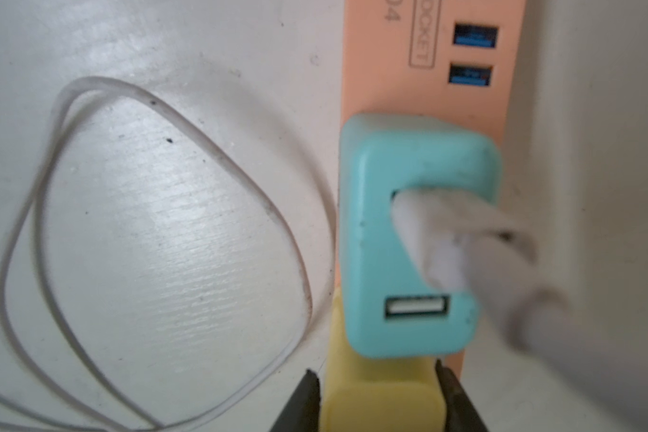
gripper-frame vertical shift to the orange power strip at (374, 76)	Up 0.079 m
the yellow plug left-right offset from the jaws	Right 0.002 m
fingertip plane to the orange power strip	0.034 m
